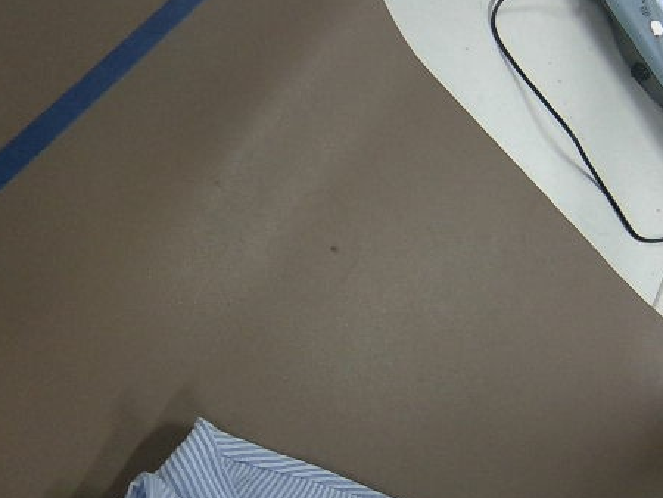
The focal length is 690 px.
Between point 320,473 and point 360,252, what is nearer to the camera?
point 320,473

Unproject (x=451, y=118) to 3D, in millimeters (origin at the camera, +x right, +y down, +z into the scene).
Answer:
(62, -67, 356)

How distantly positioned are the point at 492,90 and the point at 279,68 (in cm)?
27.3

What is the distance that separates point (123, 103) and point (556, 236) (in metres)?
0.237

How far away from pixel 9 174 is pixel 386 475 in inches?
7.57

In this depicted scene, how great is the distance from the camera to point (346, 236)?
0.308m

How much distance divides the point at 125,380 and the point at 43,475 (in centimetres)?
4.1

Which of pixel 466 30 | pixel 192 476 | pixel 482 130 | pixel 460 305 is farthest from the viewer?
pixel 466 30

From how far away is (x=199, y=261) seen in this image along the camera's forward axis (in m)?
0.269

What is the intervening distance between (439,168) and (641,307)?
15.2cm

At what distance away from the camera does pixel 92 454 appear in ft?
0.769

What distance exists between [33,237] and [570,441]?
0.271 m

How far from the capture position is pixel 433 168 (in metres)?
0.343

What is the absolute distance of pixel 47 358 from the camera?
0.763 feet

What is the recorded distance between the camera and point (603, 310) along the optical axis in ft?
1.258

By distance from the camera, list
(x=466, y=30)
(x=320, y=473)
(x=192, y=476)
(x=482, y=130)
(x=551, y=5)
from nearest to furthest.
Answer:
(x=192, y=476) < (x=320, y=473) < (x=482, y=130) < (x=466, y=30) < (x=551, y=5)

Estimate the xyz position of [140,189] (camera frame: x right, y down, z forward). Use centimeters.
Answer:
(-7.4, -2.3, 26.2)

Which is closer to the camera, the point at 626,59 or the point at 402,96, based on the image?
the point at 402,96

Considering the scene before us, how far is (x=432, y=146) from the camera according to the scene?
34.6 cm

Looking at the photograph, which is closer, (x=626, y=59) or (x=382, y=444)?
(x=382, y=444)

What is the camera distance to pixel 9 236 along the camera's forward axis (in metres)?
0.234

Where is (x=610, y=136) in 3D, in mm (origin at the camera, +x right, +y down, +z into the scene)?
(237, -96, 596)

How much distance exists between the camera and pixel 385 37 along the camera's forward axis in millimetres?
344
